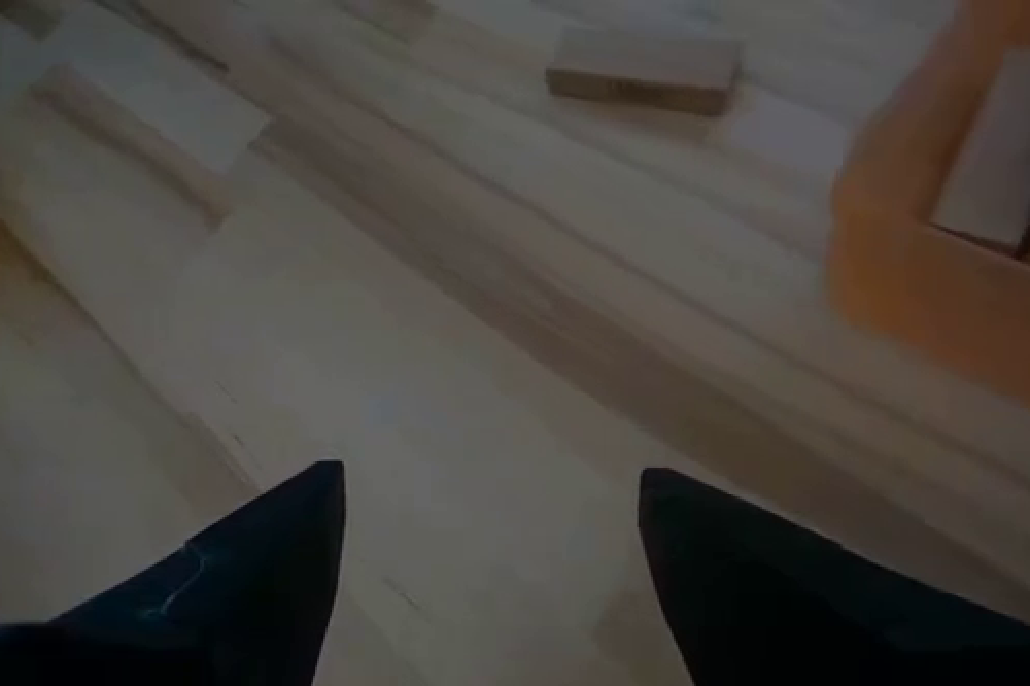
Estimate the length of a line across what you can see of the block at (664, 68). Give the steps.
Actual size ≈ 7.4 cm
Opposite edges: (557, 55), (734, 78)
Apparent size = sqrt((734 - 557)^2 + (78 - 55)^2) = 178 px
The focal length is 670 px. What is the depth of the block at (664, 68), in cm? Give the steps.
Distance from the camera = focal length * actual size / apparent size = 670 * 7.4 / 178 = 27.9 cm
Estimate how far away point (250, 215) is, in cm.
32.1
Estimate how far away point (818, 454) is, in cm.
21.4
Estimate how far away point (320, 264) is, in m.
0.298
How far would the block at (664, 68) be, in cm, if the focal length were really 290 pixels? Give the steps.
Distance from the camera = focal length * actual size / apparent size = 290 * 7.4 / 178 = 12.1 cm
